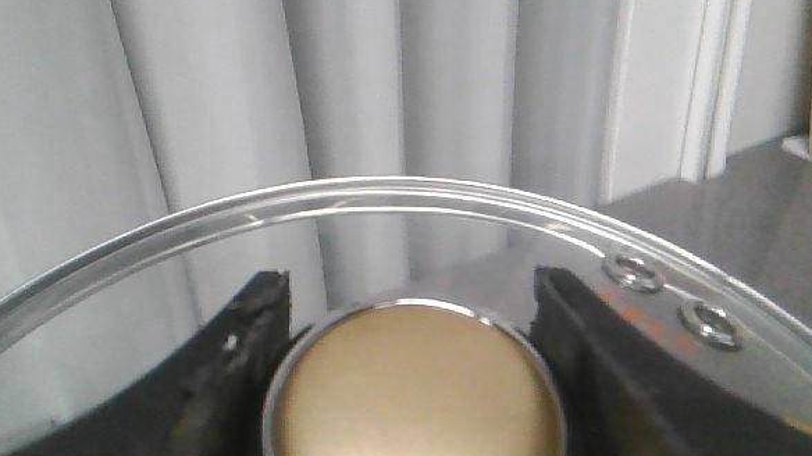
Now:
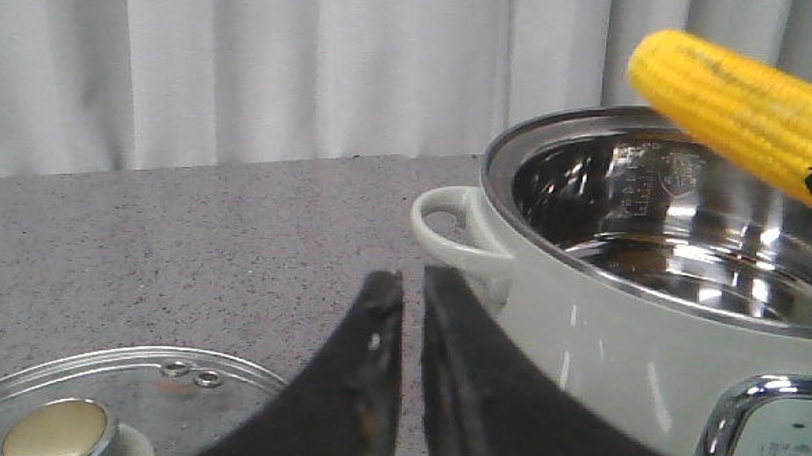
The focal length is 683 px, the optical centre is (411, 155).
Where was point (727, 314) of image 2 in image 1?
out of view
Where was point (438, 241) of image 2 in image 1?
out of view
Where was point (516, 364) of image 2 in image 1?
on the gripper
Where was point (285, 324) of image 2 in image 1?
out of view
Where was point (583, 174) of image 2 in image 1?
out of view
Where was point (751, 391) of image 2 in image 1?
out of view
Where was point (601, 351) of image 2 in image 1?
out of view
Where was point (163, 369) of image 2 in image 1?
out of view
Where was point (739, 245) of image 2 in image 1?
out of view
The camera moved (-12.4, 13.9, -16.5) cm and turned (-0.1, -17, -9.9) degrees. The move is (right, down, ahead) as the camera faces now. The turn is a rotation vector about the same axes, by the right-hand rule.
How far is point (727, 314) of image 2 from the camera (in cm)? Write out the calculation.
In image 1: out of view, so can't triangulate
Depth ≈ 24.6 cm
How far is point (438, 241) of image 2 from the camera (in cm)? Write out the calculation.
In image 1: out of view, so can't triangulate
Depth ≈ 31.4 cm
